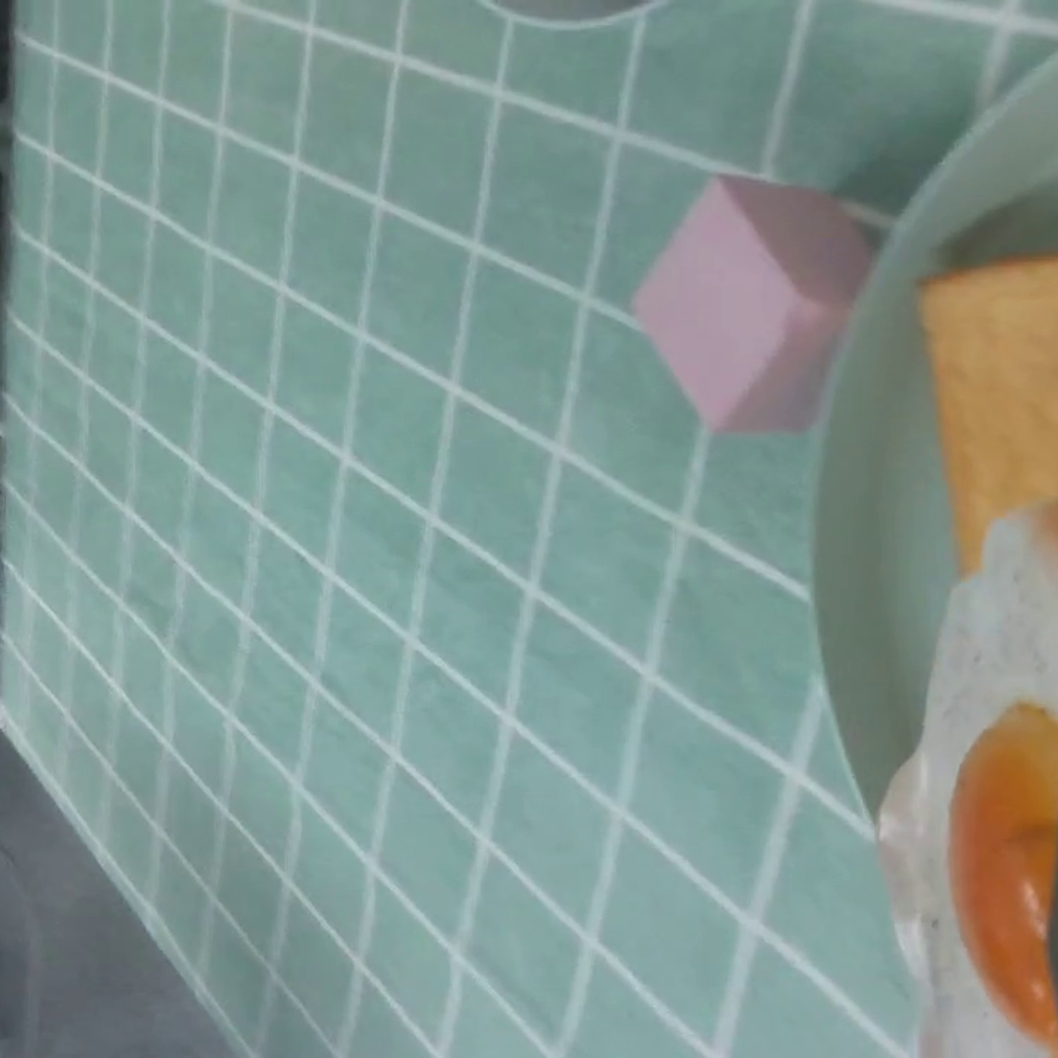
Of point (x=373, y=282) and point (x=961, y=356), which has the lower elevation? point (x=373, y=282)
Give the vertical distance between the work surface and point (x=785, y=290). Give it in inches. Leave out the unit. 1.6
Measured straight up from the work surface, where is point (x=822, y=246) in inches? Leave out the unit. 0.9
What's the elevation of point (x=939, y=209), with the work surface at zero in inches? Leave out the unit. 0.8
